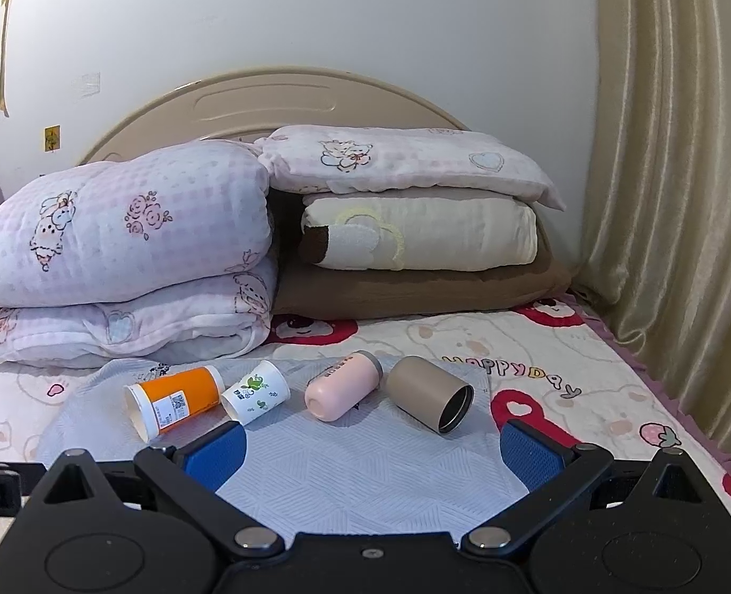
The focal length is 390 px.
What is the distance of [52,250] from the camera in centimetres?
51.9

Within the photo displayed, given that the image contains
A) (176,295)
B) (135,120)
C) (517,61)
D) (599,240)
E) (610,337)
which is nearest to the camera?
(176,295)

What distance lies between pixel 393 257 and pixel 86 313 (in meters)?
0.599

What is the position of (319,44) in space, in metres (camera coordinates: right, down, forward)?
(-0.132, -0.727, 0.958)

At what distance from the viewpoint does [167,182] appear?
1.852 ft

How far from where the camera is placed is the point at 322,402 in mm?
495

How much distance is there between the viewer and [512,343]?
0.736 metres

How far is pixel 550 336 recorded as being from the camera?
0.753 m

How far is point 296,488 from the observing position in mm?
411

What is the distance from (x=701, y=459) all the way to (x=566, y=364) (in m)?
0.325

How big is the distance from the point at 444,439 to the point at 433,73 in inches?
40.14

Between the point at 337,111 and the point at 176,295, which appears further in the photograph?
the point at 337,111

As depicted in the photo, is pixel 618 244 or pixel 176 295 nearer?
pixel 176 295

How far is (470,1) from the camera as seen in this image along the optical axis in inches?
36.96

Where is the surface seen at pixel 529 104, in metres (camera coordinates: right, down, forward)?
(0.525, -0.640, 1.103)

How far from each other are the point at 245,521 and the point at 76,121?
1.419 meters

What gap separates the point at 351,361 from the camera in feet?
1.794
